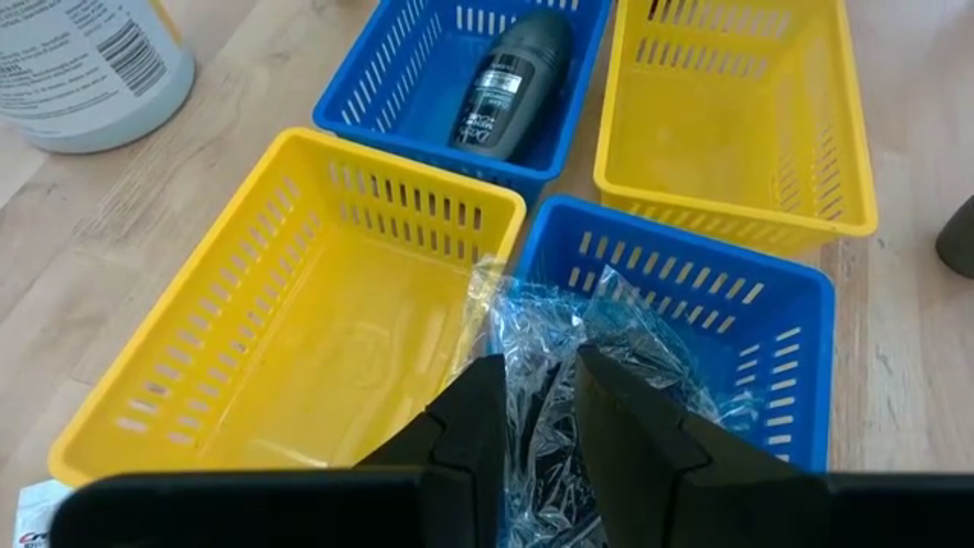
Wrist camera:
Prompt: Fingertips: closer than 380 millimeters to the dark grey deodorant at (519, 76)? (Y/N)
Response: Y.

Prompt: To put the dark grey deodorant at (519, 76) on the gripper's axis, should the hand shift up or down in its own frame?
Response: Up.

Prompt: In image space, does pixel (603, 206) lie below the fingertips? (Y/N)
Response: N.

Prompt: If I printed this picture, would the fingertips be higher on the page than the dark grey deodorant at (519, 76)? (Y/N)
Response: N.

